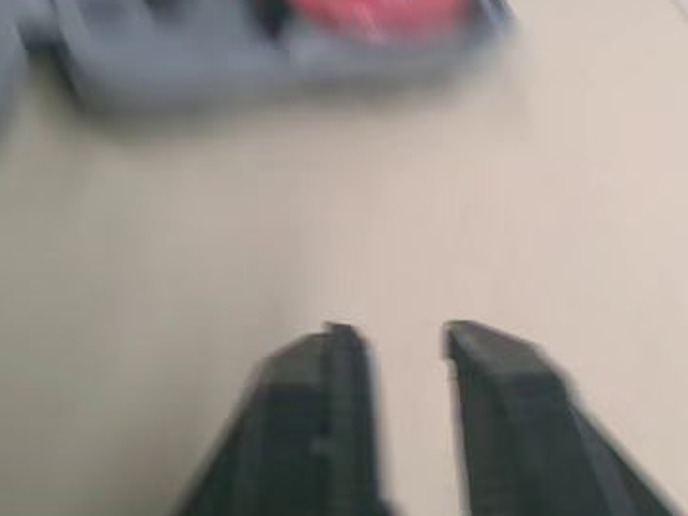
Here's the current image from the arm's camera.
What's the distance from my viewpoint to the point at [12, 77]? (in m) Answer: Around 0.16 m
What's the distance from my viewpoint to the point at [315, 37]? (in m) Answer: Around 0.19 m
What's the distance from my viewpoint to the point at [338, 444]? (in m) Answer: Around 0.07 m
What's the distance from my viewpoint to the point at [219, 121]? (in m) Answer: Around 0.18 m
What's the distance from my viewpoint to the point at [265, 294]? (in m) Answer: Around 0.16 m
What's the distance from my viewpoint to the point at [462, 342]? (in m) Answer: Around 0.09 m
